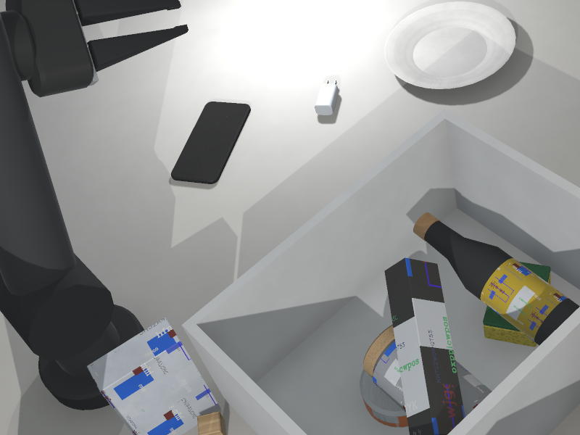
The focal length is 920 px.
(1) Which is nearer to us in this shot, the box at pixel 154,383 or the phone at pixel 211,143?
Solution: the box
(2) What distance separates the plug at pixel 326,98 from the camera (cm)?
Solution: 136.0 cm
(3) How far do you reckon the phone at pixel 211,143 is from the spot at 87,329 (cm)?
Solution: 42.1 cm
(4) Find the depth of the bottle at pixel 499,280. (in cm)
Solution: 100.3 cm
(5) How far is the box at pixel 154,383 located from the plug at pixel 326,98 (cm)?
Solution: 54.6 cm
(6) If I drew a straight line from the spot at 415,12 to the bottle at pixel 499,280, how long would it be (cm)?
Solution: 58.7 cm
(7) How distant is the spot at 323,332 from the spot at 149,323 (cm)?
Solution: 23.6 cm
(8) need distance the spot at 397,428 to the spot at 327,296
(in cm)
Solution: 17.9 cm
